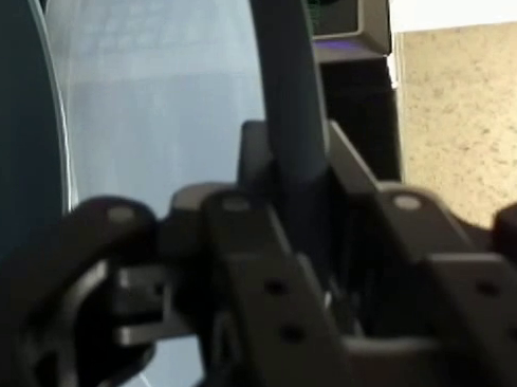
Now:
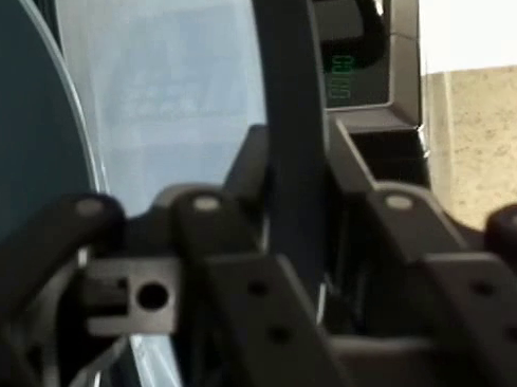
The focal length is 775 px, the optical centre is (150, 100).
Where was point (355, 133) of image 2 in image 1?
[324, 62]
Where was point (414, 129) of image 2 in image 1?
[384, 58]
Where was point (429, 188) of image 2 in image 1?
[396, 121]
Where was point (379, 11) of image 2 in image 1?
out of view
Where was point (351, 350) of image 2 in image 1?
on the gripper
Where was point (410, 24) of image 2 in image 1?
out of view
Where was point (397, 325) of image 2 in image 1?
on the gripper
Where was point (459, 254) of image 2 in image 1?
on the gripper
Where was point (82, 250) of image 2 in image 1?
on the gripper
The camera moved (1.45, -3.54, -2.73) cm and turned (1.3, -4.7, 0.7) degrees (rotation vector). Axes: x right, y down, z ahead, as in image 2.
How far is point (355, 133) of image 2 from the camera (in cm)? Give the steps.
Match in image 1: (324, 62)
Lens distortion: small
With the camera's turn undone = (324, 62) rotated by (-1.3, 4.7, -0.7) degrees = (392, 76)
Parallax in y = 76 - 133 = -57 px
Pixels from centre = 76 - 100 = -24 px
Depth = (focal length · move down - pixels from centre · move ahead) / parallax = (775 · (-3.54) - (-24) · (-2.73)) / (-57) = (-2743.5 - 65.52) / (-57) = -2809.02 / (-57) = 49.3 cm
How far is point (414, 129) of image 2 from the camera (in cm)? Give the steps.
Match in image 1: (384, 58)
Lens distortion: small
With the camera's turn undone = (384, 58) rotated by (-1.3, 4.7, -0.7) degrees = (455, 71)
Parallax in y = 71 - 129 = -58 px
Pixels from centre = 71 - 100 = -29 px
Depth = (focal length · move down - pixels from centre · move ahead) / parallax = (775 · (-3.54) - (-29) · (-2.73)) / (-58) = (-2743.5 - 79.17) / (-58) = -2822.67 / (-58) = 48.7 cm
